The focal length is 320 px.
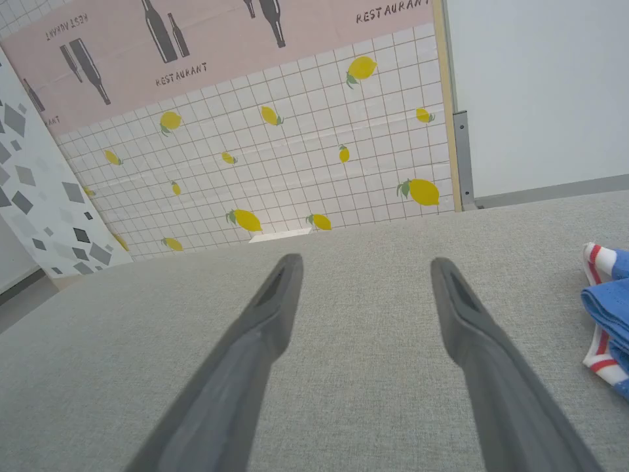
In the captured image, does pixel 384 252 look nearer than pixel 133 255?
Yes

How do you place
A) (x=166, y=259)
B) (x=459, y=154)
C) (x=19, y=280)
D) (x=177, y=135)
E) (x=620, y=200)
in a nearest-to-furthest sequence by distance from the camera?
(x=620, y=200) < (x=166, y=259) < (x=459, y=154) < (x=177, y=135) < (x=19, y=280)

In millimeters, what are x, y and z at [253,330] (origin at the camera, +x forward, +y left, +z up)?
(77, 14, -22)

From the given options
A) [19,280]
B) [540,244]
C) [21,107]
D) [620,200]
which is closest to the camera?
[540,244]

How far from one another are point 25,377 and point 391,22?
2.974 ft

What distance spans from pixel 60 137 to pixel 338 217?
983mm

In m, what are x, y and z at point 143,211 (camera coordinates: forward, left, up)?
(1.254, 0.619, 0.090)

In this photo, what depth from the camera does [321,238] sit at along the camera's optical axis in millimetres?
474

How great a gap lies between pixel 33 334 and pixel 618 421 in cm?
64.7

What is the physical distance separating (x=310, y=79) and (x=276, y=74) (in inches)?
3.76

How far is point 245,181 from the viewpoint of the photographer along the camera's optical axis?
1.066m

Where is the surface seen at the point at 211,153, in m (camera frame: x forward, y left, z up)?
(1.049, 0.317, 0.257)

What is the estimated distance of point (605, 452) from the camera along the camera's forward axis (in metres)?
0.143

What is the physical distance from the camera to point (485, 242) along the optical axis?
33.4 centimetres

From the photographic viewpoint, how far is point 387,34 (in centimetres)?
75.4

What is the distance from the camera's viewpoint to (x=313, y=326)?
297mm

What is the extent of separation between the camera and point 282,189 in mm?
1044

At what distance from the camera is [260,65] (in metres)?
0.875

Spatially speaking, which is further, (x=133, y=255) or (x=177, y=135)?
(x=133, y=255)

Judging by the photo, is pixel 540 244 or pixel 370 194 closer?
pixel 540 244

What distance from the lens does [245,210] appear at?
1125 mm

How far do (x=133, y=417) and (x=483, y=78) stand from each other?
1.072 meters

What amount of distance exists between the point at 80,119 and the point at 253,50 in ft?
2.137
